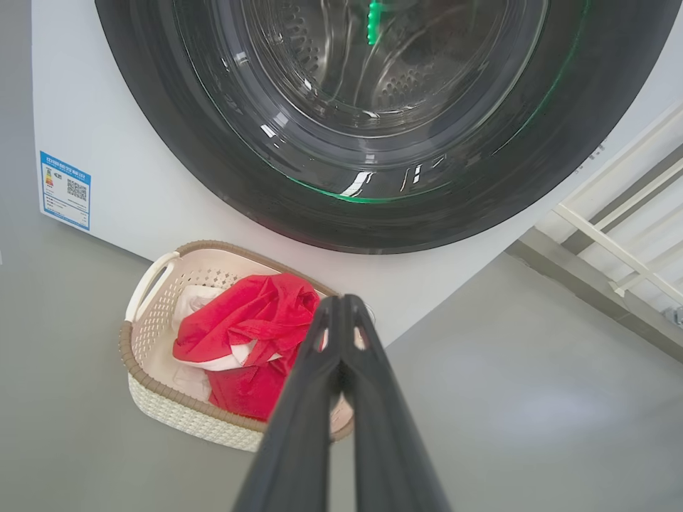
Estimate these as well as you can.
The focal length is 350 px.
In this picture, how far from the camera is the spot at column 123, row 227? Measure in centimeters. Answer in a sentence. The distance from the camera to the spot at column 123, row 227 is 54.4 centimeters.
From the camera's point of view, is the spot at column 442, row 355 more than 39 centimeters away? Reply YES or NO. YES
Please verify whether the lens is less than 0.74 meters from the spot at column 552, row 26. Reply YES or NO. YES
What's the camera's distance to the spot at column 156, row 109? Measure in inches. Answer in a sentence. The spot at column 156, row 109 lies at roughly 14.9 inches from the camera.
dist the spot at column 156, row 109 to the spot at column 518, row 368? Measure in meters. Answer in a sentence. The estimated distance from the spot at column 518, row 368 to the spot at column 156, row 109 is 1.063 meters.
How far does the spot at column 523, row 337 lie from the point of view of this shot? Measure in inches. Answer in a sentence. From where the picture was taken, the spot at column 523, row 337 is about 44.3 inches away.
